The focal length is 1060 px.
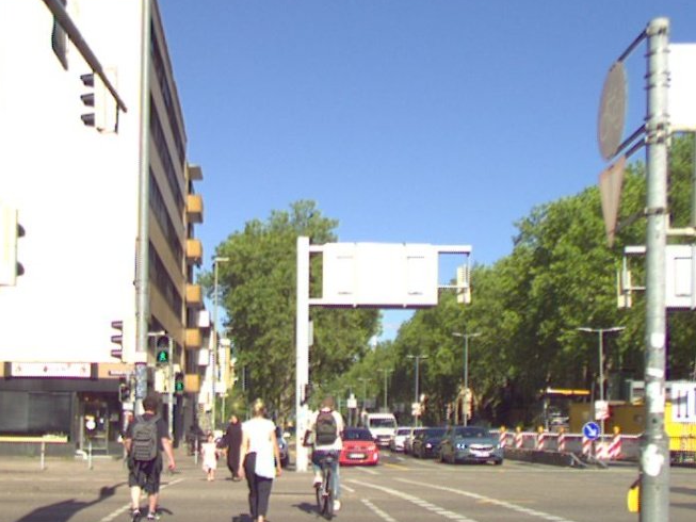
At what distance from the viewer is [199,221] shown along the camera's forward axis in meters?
70.2

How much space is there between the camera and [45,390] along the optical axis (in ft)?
126

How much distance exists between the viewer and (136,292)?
64.9ft

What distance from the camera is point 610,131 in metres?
7.38

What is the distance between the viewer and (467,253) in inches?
1367

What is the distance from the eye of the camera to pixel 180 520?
1440 cm

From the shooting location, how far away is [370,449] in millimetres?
39810

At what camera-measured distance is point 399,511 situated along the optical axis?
16677 mm

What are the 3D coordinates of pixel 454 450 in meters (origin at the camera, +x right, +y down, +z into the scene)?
(4.09, 7.23, 42.35)

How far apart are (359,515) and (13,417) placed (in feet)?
85.1

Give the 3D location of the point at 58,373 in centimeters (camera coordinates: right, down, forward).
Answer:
(-1084, 402, 3856)

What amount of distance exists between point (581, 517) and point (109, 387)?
25.8 metres

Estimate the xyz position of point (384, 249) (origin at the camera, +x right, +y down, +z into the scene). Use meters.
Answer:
(1.01, -0.29, 34.44)

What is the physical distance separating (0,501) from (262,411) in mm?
6925

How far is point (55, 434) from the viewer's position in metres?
44.0

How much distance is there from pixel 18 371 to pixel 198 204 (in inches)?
1218
